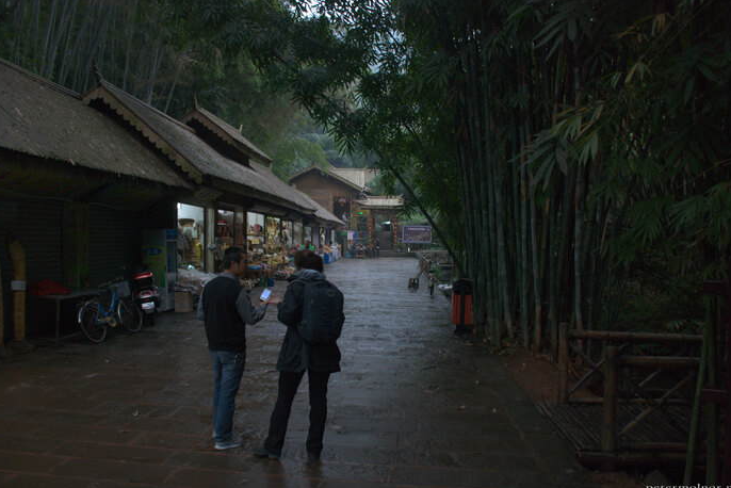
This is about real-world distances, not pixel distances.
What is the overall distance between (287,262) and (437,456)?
48.1 feet

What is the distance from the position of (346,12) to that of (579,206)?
5.13 meters

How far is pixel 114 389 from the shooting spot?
186 inches

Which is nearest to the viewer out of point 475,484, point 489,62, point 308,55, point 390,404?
point 475,484

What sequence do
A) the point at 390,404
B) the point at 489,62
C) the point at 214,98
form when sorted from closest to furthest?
1. the point at 390,404
2. the point at 489,62
3. the point at 214,98

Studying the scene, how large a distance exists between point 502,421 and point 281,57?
21.1 feet

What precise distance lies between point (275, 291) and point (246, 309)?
979 centimetres

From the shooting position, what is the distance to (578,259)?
16.0ft

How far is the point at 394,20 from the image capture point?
7.73 m

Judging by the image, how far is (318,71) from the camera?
7.63 metres

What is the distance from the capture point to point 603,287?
5210 mm

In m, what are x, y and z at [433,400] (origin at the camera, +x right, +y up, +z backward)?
(0.63, -1.46, -4.59)

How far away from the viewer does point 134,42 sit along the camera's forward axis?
14.0 metres

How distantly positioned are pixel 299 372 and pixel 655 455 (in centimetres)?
239

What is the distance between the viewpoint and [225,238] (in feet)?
41.3

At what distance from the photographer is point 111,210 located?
8.42 metres

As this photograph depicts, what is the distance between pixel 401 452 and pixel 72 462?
2.15 metres

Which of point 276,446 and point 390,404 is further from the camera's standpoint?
point 390,404

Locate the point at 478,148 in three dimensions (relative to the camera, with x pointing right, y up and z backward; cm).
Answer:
(143, 120, -617)

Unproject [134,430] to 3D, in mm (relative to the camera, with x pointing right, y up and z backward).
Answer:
(-1738, -1409, -3725)

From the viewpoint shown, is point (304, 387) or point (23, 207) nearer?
point (304, 387)

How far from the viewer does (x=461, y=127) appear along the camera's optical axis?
21.8 ft

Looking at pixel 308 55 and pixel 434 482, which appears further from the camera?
pixel 308 55
